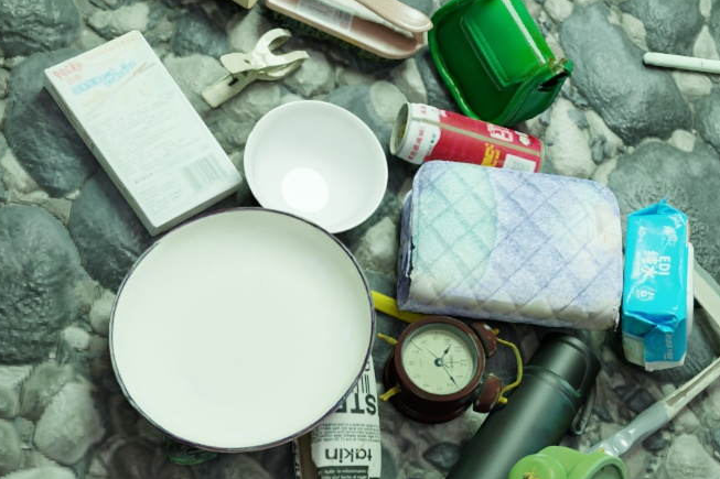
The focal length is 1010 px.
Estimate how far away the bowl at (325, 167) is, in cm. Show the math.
Edges: (243, 167), (387, 167)
Actual size ≈ 12.2 cm
Size in the image = 387 - 243 = 144 px
Distance from the camera = focal length · actual size / size in the image = 1010 · 12.2 / 144 = 85.6 cm
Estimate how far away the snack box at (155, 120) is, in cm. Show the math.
Edges: (88, 50), (202, 212)
Actual size ≈ 16.3 cm
Size in the image = √((202 - 88)² + (212 - 50)²) = 198 px
Distance from the camera = focal length · actual size / size in the image = 1010 · 16.3 / 198 = 83.1 cm
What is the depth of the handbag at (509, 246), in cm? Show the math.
Edges: (398, 243), (622, 243)
Actual size ≈ 19.8 cm
Size in the image = 622 - 398 = 224 px
Distance from the camera = focal length · actual size / size in the image = 1010 · 19.8 / 224 = 89.3 cm
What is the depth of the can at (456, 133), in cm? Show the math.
Edges: (393, 126), (540, 168)
Actual size ≈ 13.9 cm
Size in the image = √((540 - 393)² + (168 - 126)²) = 153 px
Distance from the camera = focal length · actual size / size in the image = 1010 · 13.9 / 153 = 91.8 cm
